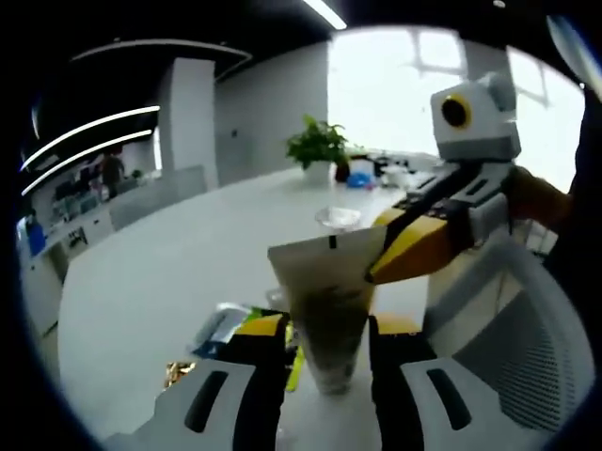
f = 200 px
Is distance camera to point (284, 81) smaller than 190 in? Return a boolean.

True

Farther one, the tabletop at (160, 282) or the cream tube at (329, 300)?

The tabletop.

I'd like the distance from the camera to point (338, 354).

About 4.6 in.

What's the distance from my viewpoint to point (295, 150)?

About 39.4 in.

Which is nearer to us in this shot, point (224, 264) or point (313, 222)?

Point (224, 264).

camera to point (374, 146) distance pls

About 83.0 in.

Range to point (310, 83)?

About 80.2 in.

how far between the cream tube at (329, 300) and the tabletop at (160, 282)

About 16.6 in.

